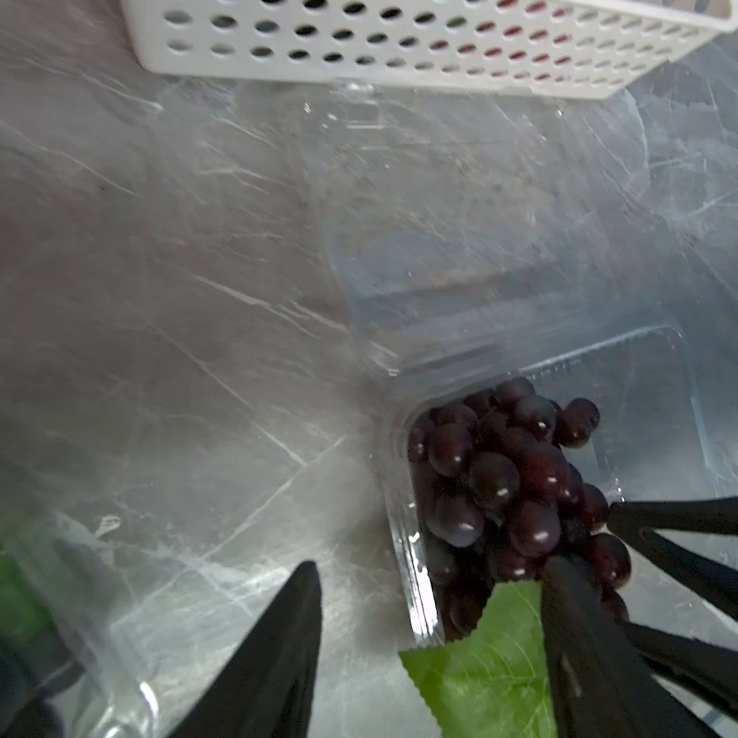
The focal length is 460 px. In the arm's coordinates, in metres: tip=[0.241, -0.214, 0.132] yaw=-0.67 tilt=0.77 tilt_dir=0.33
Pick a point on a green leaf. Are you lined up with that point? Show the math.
Green leaf: pixel (483, 680)
Going straight down, the gripper lands at: (309, 491)
Error right in the picture: about 0.045 m
Error up in the picture: about -0.052 m
Picture right, in the arm's axes = (cos(yaw), sin(yaw)) = (cos(-0.67), sin(-0.67)) = (0.784, -0.621)
Picture up, in the arm's axes = (-sin(yaw), cos(yaw)) = (0.621, 0.784)
Move = error right * picture right + error up * picture up = 0.045 * (0.784, -0.621) + (-0.052) * (0.621, 0.784) = (0.003, -0.069) m
Goal = tip + move = (0.241, -0.214) + (0.003, -0.069) = (0.244, -0.283) m
Length of the move = sqrt(0.003^2 + (-0.069)^2) = 0.069 m
Lined up (within 0.02 m)? 0.069 >= 0.02, so no
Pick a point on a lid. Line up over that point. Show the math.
Lid: pixel (465, 193)
Going straight down, the gripper lands at: (309, 491)
Error right in the picture: about 0.077 m
Error up in the picture: about 0.140 m
Picture right, in the arm's axes = (cos(yaw), sin(yaw)) = (cos(-0.67), sin(-0.67)) = (0.784, -0.621)
Picture up, in the arm's axes = (-sin(yaw), cos(yaw)) = (0.621, 0.784)
Move = error right * picture right + error up * picture up = 0.077 * (0.784, -0.621) + 0.140 * (0.621, 0.784) = (0.147, 0.062) m
Goal = tip + move = (0.241, -0.214) + (0.147, 0.062) = (0.388, -0.152) m
Length of the move = sqrt(0.147^2 + 0.062^2) = 0.160 m
Lined up before the move (within 0.02 m)? 0.160 >= 0.02, so no
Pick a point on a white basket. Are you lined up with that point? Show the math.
White basket: pixel (247, 0)
Going straight down, the gripper lands at: (309, 491)
Error right in the picture: about -0.040 m
Error up in the picture: about 0.158 m
Picture right, in the arm's axes = (cos(yaw), sin(yaw)) = (cos(-0.67), sin(-0.67)) = (0.784, -0.621)
Picture up, in the arm's axes = (-sin(yaw), cos(yaw)) = (0.621, 0.784)
Move = error right * picture right + error up * picture up = -0.040 * (0.784, -0.621) + 0.158 * (0.621, 0.784) = (0.067, 0.149) m
Goal = tip + move = (0.241, -0.214) + (0.067, 0.149) = (0.308, -0.065) m
Length of the move = sqrt(0.067^2 + 0.149^2) = 0.163 m
Lined up (within 0.02 m)? 0.163 >= 0.02, so no
